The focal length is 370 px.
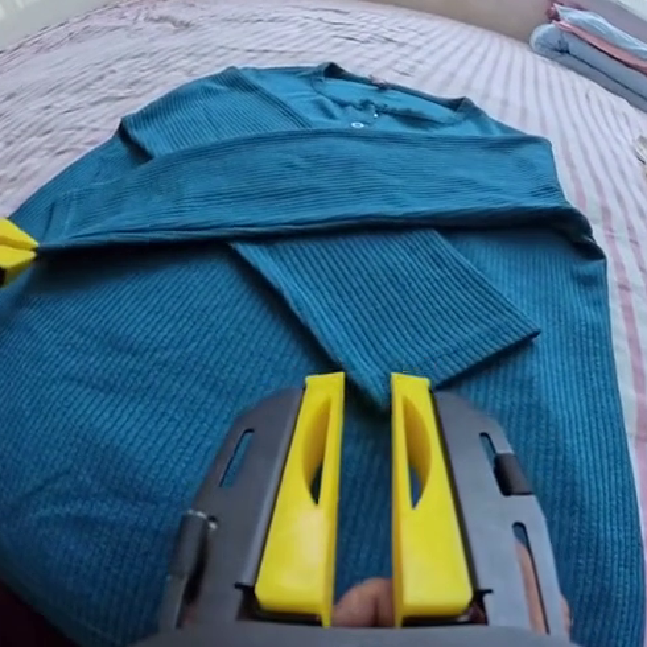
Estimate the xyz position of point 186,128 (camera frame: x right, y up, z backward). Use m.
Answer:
(-0.211, 0.299, -0.521)

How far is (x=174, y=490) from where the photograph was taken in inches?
8.44

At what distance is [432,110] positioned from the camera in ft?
2.146

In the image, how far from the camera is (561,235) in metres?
0.425

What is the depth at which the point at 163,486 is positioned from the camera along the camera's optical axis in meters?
0.216

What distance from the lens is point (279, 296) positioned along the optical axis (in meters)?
0.331

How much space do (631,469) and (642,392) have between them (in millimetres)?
120

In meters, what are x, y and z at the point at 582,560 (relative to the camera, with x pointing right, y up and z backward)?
(0.177, -0.157, -0.179)

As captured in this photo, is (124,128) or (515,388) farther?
(124,128)

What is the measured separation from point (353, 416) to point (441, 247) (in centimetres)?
22.1

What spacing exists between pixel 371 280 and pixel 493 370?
0.139 metres

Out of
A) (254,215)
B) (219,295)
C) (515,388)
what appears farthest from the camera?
(254,215)

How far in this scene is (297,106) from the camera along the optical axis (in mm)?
590

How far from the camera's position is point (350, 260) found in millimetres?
366

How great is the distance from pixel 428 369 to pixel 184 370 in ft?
0.631

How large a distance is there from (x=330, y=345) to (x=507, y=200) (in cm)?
32.9

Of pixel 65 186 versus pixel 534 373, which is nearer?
pixel 534 373

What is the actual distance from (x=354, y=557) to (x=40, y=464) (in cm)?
23.6

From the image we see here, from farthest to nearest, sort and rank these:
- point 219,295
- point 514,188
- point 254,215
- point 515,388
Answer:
point 514,188 > point 254,215 > point 219,295 > point 515,388

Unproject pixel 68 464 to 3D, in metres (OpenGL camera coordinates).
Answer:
(-0.187, -0.091, -0.221)

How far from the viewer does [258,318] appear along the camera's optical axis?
0.318 m

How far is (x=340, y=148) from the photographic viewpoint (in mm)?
493

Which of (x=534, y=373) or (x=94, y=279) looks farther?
(x=94, y=279)
